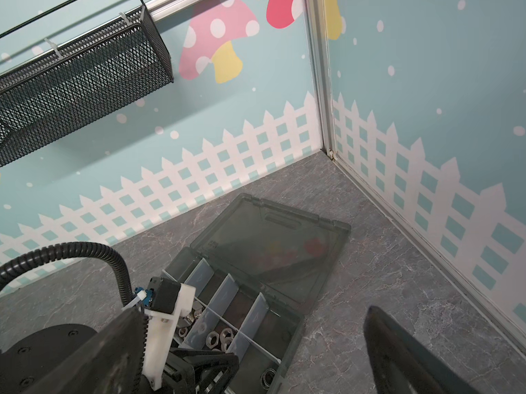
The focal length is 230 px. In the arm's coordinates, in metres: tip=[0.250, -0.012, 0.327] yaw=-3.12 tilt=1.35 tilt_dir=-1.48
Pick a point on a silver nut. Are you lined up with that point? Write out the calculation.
Silver nut: pixel (214, 337)
Going straight down, the gripper lands: below the image
Gap right in the image ≈ -0.170 m
Gap up in the image ≈ 0.120 m
Image right, in the arm's axes = (cos(yaw), sin(yaw)) = (cos(-3.12), sin(-3.12)) = (-1.000, -0.022)
Image up, in the arm's axes = (-sin(yaw), cos(yaw)) = (0.022, -1.000)
Move = gap right * image right + gap up * image up = -0.170 * (-1.000, -0.022) + 0.120 * (0.022, -1.000) = (0.173, -0.116) m
Goal = tip + move = (0.250, -0.012) + (0.173, -0.116) = (0.423, -0.128) m
Distance to move = sqrt(0.173^2 + (-0.116)^2) = 0.208 m
Lined up (within 0.02 m)? 0.208 >= 0.02, so no
